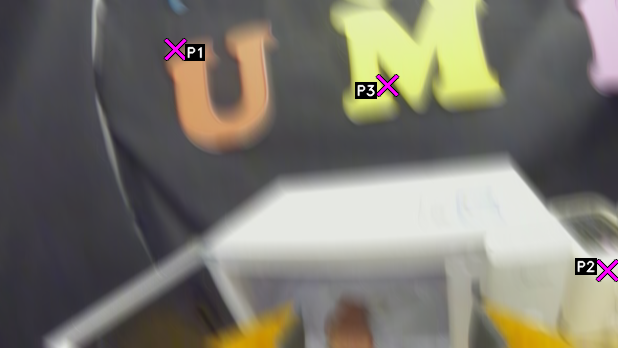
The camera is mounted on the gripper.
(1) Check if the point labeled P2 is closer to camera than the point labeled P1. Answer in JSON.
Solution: {"answer": true}
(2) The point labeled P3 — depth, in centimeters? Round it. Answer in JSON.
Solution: {"answer_cm": 72}
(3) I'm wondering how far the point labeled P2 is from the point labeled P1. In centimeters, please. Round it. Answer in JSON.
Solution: {"answer_cm": 110}
